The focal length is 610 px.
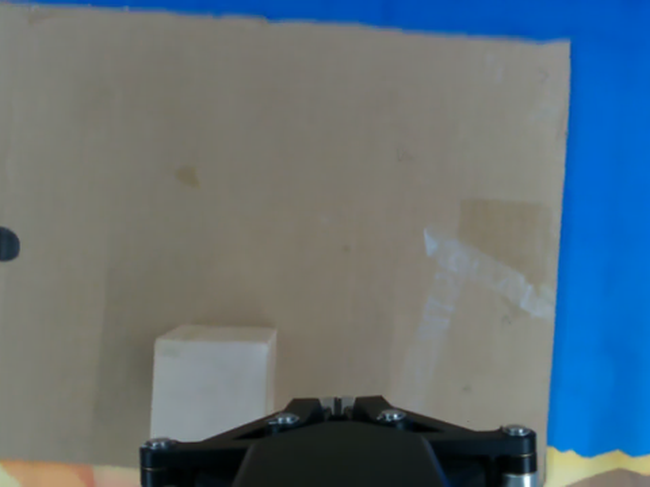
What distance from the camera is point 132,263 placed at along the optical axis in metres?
0.391

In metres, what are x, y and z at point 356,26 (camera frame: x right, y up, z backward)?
(0.021, 0.141, -0.399)

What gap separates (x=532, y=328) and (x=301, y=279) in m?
0.152

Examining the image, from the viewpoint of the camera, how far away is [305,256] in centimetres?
39.1

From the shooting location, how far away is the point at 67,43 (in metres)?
0.397

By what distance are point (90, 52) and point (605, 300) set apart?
0.368 metres

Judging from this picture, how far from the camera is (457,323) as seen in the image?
0.389 meters

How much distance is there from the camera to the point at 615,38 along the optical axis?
1.315 feet

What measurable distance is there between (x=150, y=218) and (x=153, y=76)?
91 millimetres

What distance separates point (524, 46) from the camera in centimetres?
39.9

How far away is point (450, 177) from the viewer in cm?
39.4

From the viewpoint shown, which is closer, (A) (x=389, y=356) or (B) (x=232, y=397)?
(B) (x=232, y=397)

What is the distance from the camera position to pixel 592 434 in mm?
389

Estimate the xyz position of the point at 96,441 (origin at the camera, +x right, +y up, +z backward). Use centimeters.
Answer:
(-14.3, -12.4, -38.7)

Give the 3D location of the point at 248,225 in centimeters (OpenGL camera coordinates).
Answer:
(-4.9, 1.2, -39.2)

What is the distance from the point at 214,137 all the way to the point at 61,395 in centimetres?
18.9

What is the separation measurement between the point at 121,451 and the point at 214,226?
0.152 meters

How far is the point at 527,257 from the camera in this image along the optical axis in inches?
15.42

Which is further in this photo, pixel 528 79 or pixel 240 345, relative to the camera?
pixel 528 79

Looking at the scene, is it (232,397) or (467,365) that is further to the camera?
(467,365)

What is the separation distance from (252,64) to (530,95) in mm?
181
